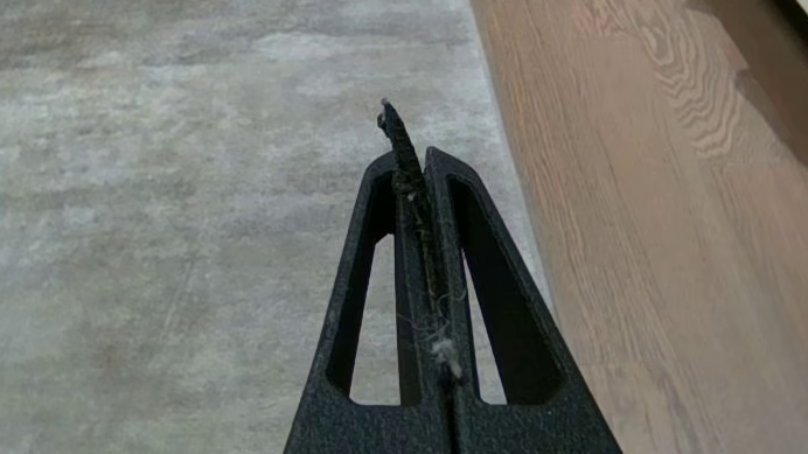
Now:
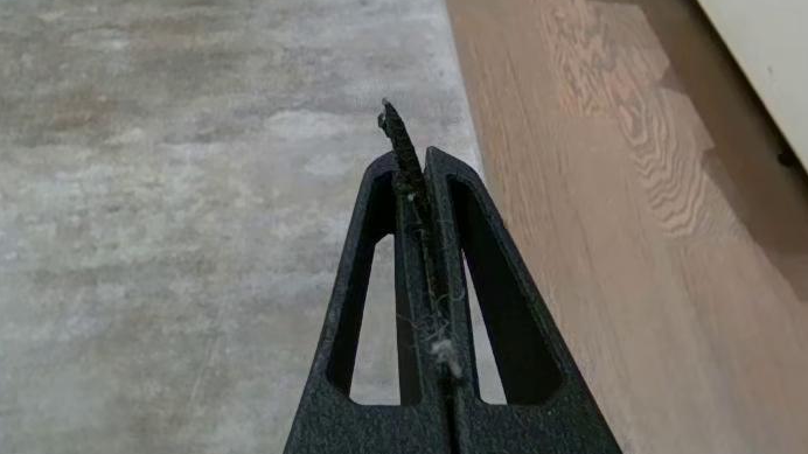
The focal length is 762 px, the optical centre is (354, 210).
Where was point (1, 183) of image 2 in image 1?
out of view
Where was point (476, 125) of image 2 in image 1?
[486, 45]
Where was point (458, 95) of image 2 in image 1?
[465, 16]
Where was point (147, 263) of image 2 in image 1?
[120, 186]
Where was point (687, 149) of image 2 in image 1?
[718, 69]
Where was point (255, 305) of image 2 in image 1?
[239, 228]
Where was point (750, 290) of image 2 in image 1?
[795, 210]
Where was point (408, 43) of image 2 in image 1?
out of view
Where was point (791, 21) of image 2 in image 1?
out of view
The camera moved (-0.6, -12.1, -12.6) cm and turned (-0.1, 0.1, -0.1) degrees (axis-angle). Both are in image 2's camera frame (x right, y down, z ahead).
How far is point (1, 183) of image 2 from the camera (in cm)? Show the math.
In image 1: out of view, so can't triangulate
Estimated depth ≈ 132.6 cm
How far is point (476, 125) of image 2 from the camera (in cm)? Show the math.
In image 1: (486, 45)
Lens distortion: small
Corrected for the turn = (486, 45) rotated by (0.1, -0.1, 0.1) degrees = (485, 44)
Parallax in y = 44 − 125 = -81 px
Pixels from centre = 44 − 210 = -166 px
Depth = (focal length × move down − pixels from centre × move ahead) ÷ parallax = (762 × (-12.1) − (-166) × (-12.6)) ÷ (-81) = (-9220.2 − 2091.6) ÷ (-81) = -11311.8 ÷ (-81) = 139.7 cm
